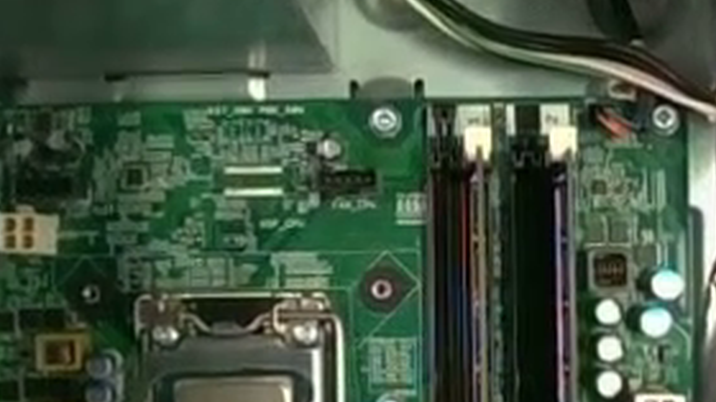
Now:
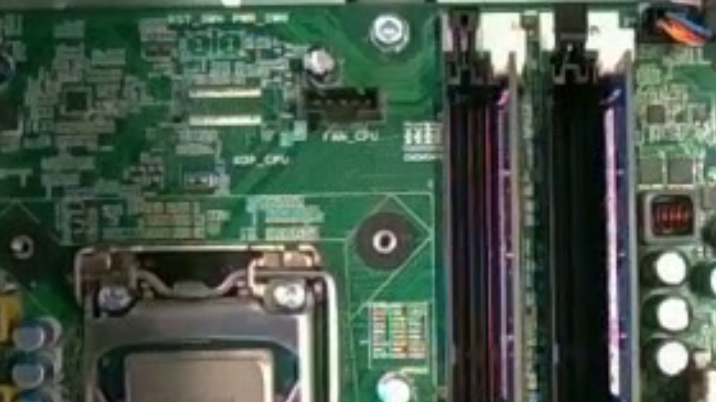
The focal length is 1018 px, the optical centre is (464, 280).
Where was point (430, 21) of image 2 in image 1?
[418, 112]
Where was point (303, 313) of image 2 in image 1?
[316, 347]
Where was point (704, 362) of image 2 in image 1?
[636, 386]
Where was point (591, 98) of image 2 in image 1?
[545, 178]
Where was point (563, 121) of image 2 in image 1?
[524, 194]
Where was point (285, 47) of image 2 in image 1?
[301, 133]
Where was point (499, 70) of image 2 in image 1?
[470, 157]
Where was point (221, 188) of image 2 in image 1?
[250, 246]
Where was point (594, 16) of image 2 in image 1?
[549, 108]
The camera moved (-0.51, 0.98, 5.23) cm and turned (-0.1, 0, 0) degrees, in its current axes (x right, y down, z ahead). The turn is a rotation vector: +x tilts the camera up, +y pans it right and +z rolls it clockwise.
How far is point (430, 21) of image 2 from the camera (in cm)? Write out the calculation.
In image 1: (418, 112)
Lens distortion: small
Corrected for the turn = (418, 112) rotated by (0.1, 0, 0) degrees = (418, 110)
Parallax in y = 110 − 21 = 89 px
Pixels from centre = 110 − 280 = -170 px
Depth = (focal length × move down − pixels from centre × move ahead) / parallax = (1018 × 0.98 − (-170) × 5.23) / 89 = (997.64 − (-889.1)) / 89 = 1886.74 / 89 = 21.2 cm
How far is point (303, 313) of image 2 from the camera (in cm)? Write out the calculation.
In image 1: (316, 347)
Lens distortion: small
Corrected for the turn = (316, 347) rotated by (0.1, 0, 0) degrees = (316, 345)
Parallax in y = 345 − 313 = 32 px
Pixels from centre = 345 − 280 = 65 px
Depth = (focal length × move down − pixels from centre × move ahead) / parallax = (1018 × 0.98 − 65 × 5.23) / 32 = (997.64 − 339.95) / 32 = 657.69 / 32 = 20.6 cm
